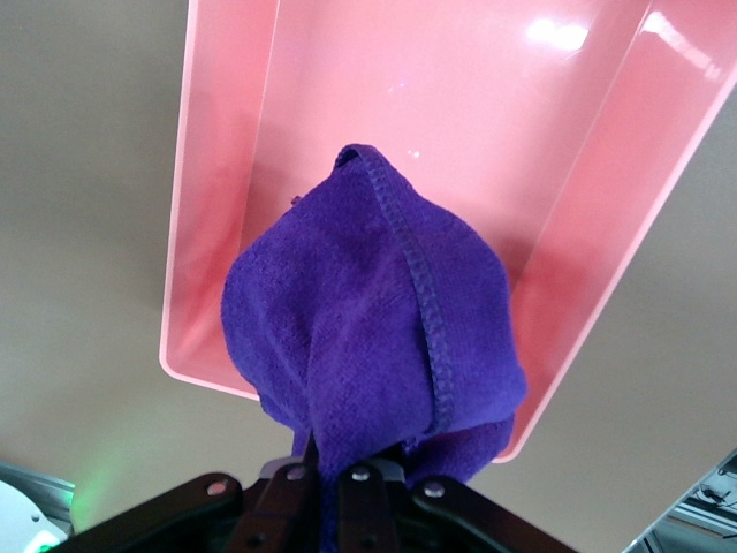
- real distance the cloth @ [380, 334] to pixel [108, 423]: 42.5 cm
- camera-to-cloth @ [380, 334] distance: 13.9 cm
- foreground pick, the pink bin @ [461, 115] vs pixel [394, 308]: pixel [394, 308]
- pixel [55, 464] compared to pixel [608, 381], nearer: pixel [608, 381]
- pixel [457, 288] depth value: 14.0 cm
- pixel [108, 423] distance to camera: 44.4 cm
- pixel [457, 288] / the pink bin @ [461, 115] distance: 19.7 cm
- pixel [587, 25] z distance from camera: 27.3 cm
